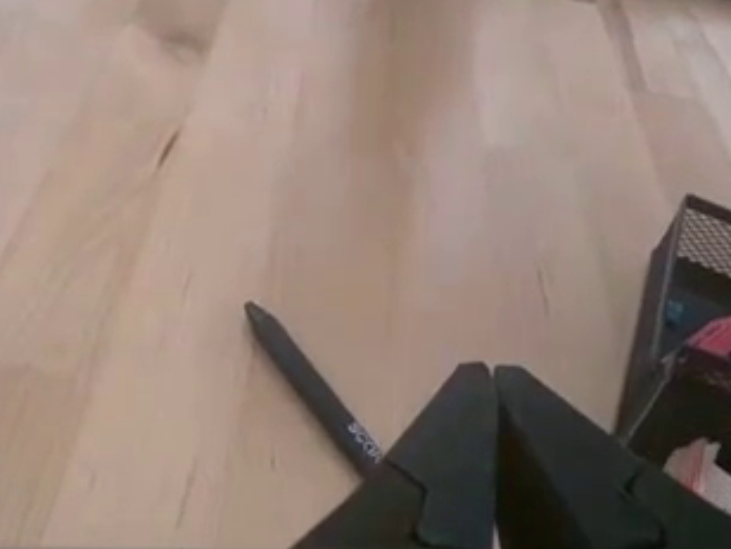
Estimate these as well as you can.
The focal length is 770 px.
The spot at (528, 122) — depth, in cm?
40.4 cm.

The spot at (119, 86) — depth, in cm?
36.8 cm.

The spot at (176, 172) — depth, in cm?
33.2 cm.

The spot at (395, 117) — depth, in cm?
38.8 cm.

